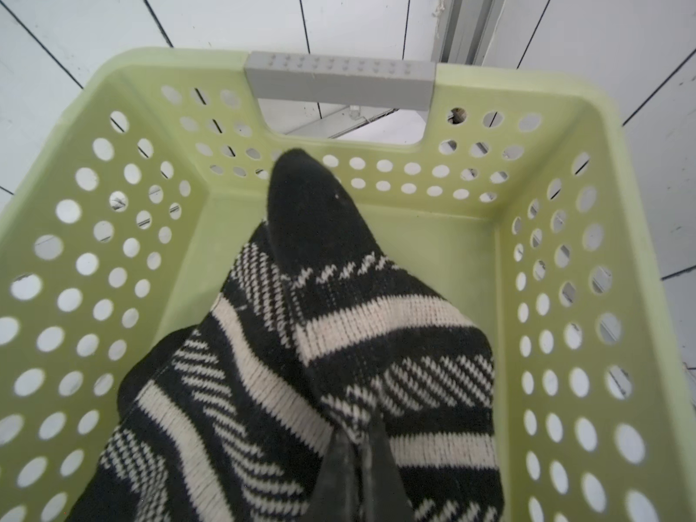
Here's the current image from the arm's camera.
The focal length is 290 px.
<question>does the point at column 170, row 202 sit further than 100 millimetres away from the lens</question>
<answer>yep</answer>
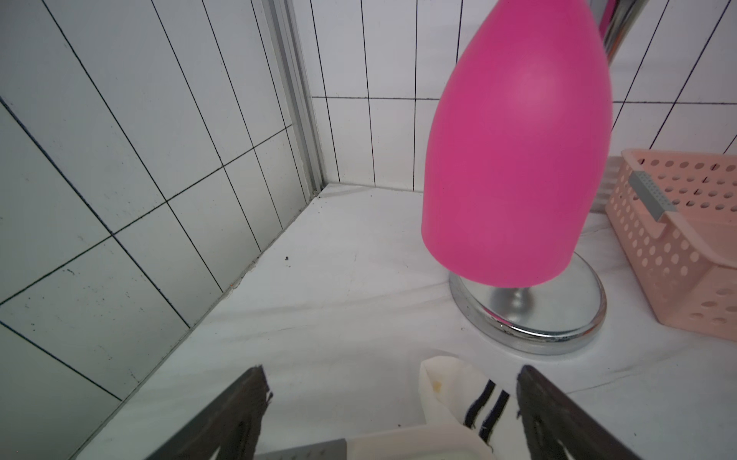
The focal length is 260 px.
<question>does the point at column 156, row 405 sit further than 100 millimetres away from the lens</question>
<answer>yep</answer>
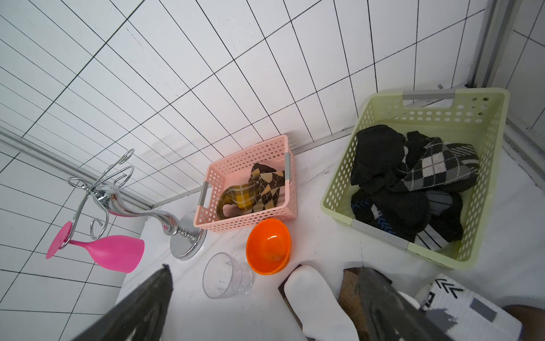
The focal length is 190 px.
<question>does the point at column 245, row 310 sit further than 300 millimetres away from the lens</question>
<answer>yep</answer>
